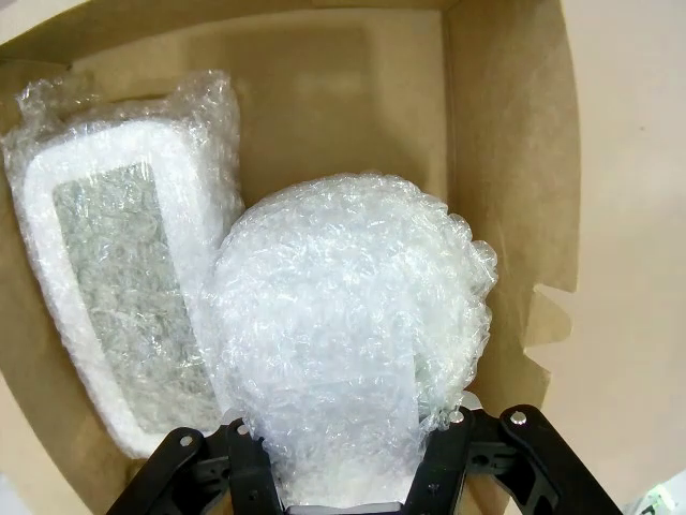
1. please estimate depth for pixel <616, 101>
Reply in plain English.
17.0 cm, roughly.
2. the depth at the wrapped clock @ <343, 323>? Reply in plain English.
9.2 cm.
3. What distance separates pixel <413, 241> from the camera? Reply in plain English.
Close to 9.7 cm.
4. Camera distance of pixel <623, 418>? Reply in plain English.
Depth: 26.6 cm.
